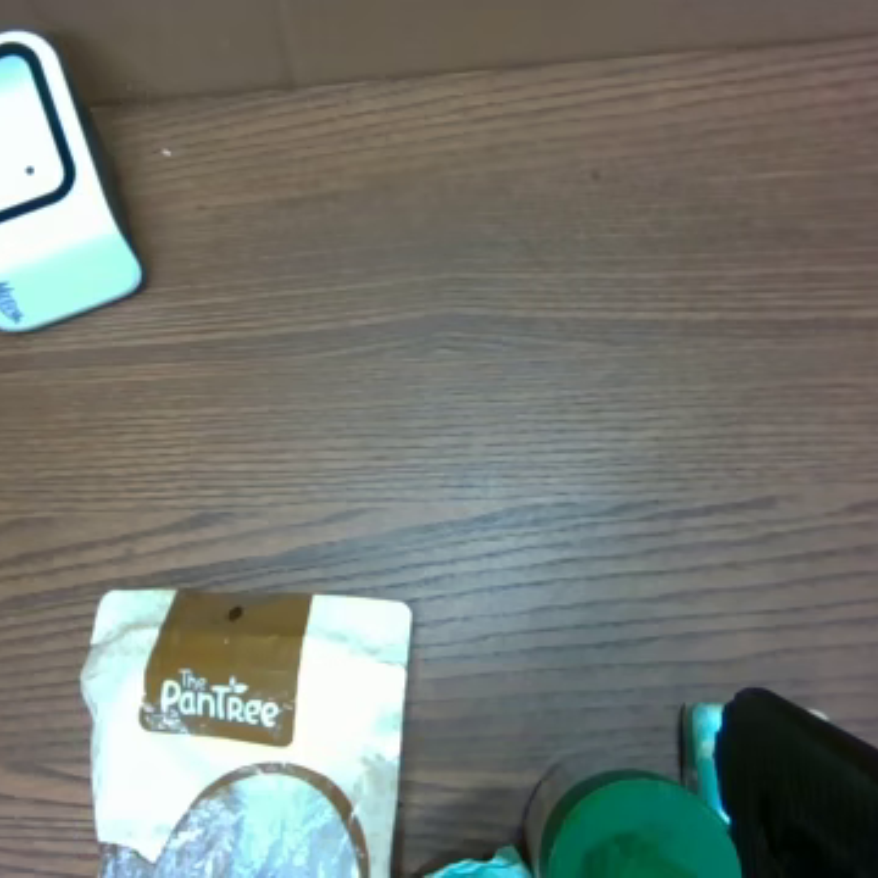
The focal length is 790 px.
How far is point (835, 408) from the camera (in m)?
0.369
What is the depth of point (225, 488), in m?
0.399
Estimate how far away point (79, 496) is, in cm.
40.9
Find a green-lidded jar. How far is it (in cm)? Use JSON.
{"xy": [620, 825], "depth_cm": 25.9}
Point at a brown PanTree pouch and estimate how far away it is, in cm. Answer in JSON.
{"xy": [240, 684], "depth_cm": 33.4}
